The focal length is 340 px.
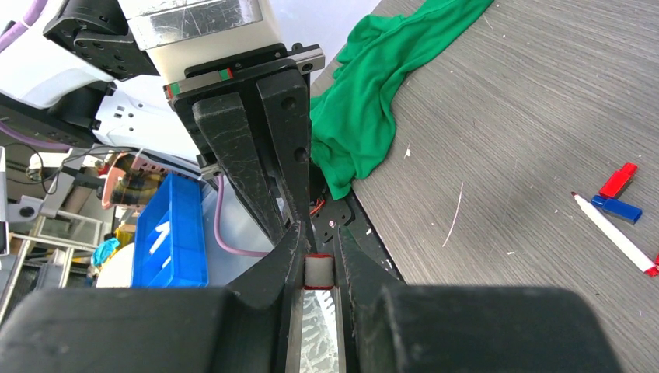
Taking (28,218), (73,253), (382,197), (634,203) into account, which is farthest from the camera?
(73,253)

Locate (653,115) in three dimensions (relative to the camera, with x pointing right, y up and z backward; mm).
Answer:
(289, 66, -293)

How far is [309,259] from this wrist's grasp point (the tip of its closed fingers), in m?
0.027

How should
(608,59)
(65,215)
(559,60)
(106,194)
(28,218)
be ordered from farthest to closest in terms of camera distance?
(65,215)
(106,194)
(28,218)
(559,60)
(608,59)

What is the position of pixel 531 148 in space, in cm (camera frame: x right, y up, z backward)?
(21.9, 4.4, -35.4)

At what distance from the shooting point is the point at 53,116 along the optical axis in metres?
0.383

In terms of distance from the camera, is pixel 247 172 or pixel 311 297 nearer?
pixel 247 172

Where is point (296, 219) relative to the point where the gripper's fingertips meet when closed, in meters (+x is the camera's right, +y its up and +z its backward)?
(-0.014, 0.001, -0.047)

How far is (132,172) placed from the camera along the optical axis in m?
0.862

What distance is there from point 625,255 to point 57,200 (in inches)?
36.18

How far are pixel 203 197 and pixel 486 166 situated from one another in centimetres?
71.6

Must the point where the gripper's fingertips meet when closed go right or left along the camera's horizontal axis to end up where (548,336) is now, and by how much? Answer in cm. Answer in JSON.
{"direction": "right", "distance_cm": 2.4}

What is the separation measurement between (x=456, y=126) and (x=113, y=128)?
16.97 inches

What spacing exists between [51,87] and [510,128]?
49.2 cm

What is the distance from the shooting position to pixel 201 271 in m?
0.709

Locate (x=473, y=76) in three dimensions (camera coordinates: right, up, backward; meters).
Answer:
(0.193, 0.148, -0.434)

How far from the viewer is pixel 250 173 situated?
17.8 cm

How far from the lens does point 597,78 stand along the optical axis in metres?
0.333

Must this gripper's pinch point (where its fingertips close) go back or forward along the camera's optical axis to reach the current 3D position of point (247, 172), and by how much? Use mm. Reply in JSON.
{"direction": "forward", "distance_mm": 28}

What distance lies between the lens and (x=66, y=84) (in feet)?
1.124

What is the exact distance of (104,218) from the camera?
454.5cm

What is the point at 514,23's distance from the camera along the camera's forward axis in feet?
1.371

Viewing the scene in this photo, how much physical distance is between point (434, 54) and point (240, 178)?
1.374ft

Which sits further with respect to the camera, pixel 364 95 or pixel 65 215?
pixel 65 215

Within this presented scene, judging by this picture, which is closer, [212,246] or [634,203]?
[634,203]

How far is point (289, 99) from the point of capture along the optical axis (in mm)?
161

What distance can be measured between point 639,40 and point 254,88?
38.2 cm
